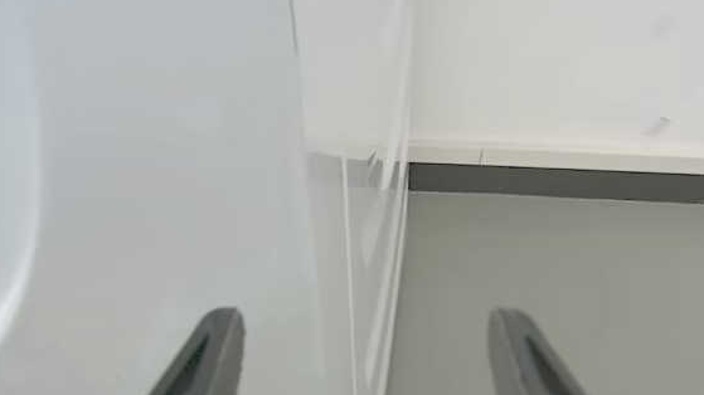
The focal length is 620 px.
- Give me the range from the camera to the dark baseboard at (686,191).
(a) 137.3 cm (b) 79.9 cm
- (b)
- quick q: the washing machine at (156,159) under 7 cm from the cam?
(a) No (b) Yes
- (a)
- Roughly how much farther back than the spot at pixel (202,63) is the spot at pixel (602,267)?
(a) 118.6 cm (b) 26.8 cm (c) 56.3 cm
- (c)
- Which of the spot at pixel (660,81) and the spot at pixel (160,67) is at the front, depth-wise?
(a) the spot at pixel (160,67) (b) the spot at pixel (660,81)
- (a)
- I'd like the distance from the camera to the spot at pixel (291,165).
(a) 26.7 cm (b) 10.9 cm (c) 17.0 cm (d) 41.7 cm
- (c)
- Is the spot at pixel (333,54) out past 10 cm from the camera?
(a) Yes (b) No
- (a)
- Along the viewing direction, how far away is the spot at pixel (195,278)?
(a) 19.8 cm (b) 10.7 cm
- (a)
- Can you estimate how far the spot at pixel (160,67) is from the dark baseboard at (686,191)?
(a) 174.0 cm (b) 79.7 cm (c) 380.1 cm
- (b)
